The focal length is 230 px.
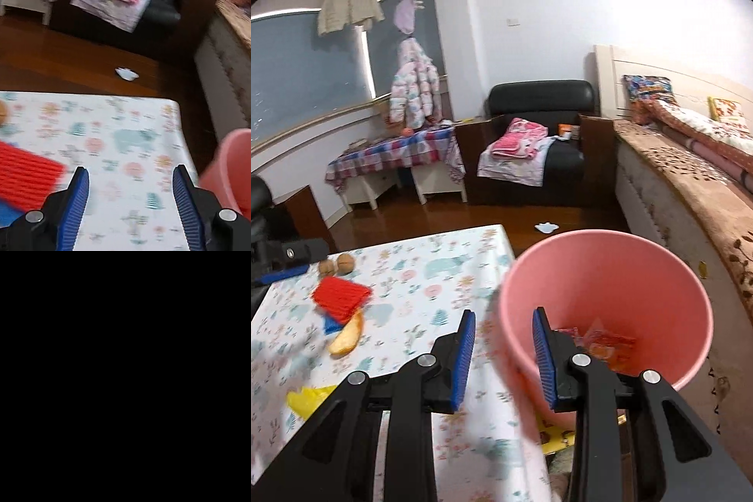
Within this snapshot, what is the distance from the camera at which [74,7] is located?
1.226 metres

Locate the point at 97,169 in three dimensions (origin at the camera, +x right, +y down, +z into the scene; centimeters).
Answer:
(-3.4, 5.2, 27.7)

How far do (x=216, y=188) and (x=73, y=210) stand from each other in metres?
0.232

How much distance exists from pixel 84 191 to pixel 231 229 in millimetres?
71

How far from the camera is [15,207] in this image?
0.651 feet

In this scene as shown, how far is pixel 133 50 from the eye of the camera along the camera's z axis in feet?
4.569

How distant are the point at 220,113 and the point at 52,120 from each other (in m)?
0.871

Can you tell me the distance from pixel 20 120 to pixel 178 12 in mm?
1231

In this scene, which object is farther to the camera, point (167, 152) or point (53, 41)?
point (53, 41)

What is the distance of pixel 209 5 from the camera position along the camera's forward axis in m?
1.146

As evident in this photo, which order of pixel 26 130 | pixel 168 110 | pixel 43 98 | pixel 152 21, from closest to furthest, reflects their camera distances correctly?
pixel 26 130 < pixel 43 98 < pixel 168 110 < pixel 152 21

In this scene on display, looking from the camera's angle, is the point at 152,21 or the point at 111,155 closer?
the point at 111,155

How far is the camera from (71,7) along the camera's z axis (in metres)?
1.227

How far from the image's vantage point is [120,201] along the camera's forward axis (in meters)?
0.257

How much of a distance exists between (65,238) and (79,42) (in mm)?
1421

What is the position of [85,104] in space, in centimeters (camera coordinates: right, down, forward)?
(-5.7, -3.0, 32.7)

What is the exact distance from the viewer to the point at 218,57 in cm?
110.2

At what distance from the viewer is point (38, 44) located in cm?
124.8

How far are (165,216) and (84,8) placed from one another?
1220 millimetres

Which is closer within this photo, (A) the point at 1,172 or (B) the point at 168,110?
(A) the point at 1,172

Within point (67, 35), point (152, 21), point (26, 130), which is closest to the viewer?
point (26, 130)

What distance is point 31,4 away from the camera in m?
1.297

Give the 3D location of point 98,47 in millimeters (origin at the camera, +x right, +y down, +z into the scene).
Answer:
(-166, -474, 1370)
